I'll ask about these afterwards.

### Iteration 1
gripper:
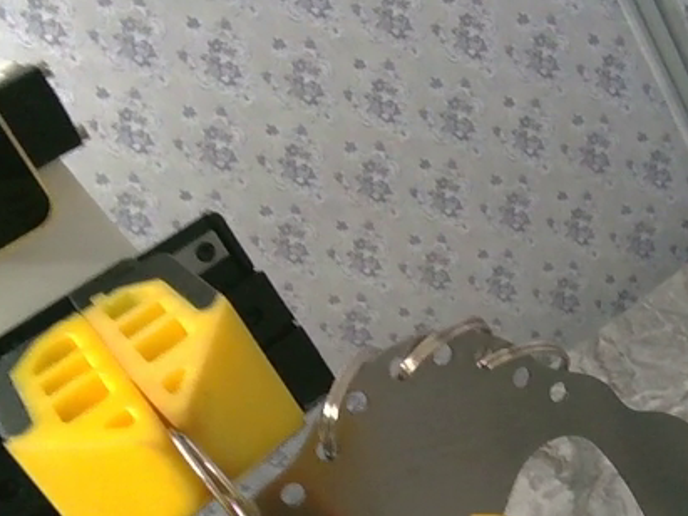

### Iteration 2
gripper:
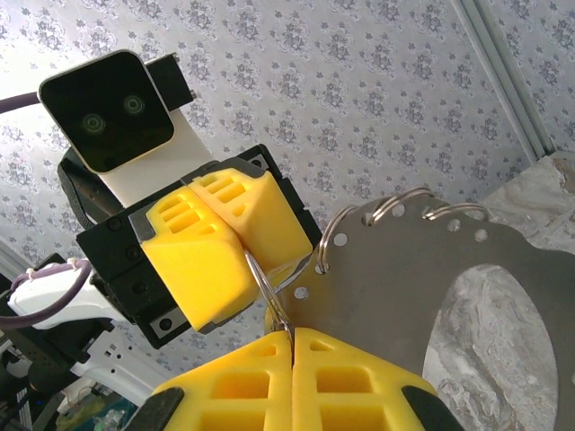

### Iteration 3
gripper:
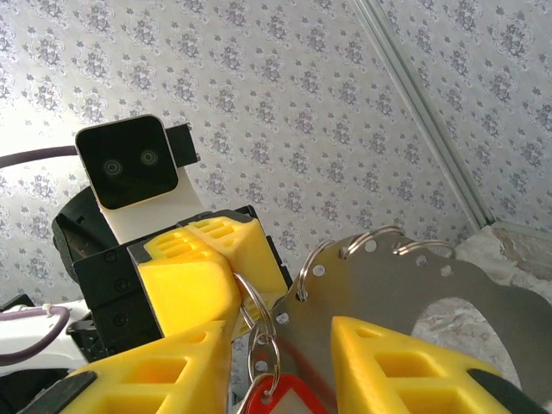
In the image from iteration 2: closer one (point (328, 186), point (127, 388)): point (127, 388)

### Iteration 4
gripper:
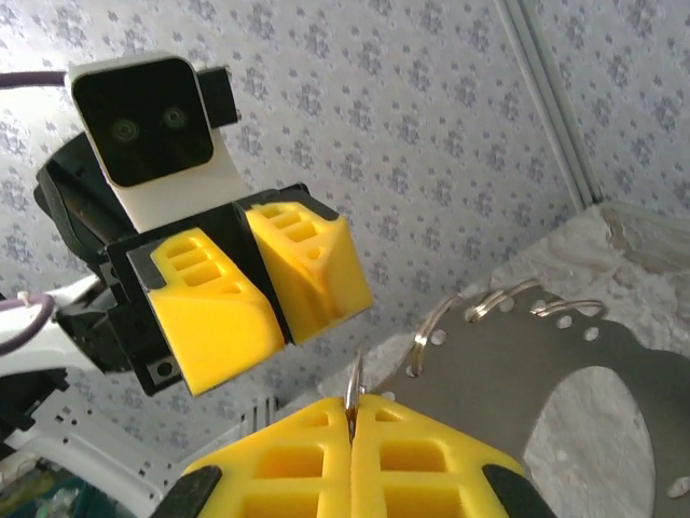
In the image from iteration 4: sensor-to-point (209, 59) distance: 0.63 m
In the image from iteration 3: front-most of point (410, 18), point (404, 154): point (410, 18)
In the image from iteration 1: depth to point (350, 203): 0.74 m
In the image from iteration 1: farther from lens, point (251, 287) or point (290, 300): point (290, 300)
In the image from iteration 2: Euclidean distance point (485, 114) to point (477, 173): 0.13 m
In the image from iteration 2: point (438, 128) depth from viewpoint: 0.73 m
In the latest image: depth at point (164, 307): 0.12 m
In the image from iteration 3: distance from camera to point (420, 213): 0.80 m
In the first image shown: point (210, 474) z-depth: 0.11 m
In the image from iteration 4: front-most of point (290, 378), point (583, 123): point (583, 123)
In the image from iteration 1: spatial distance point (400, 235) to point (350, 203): 0.07 m
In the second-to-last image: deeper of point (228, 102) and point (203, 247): point (228, 102)
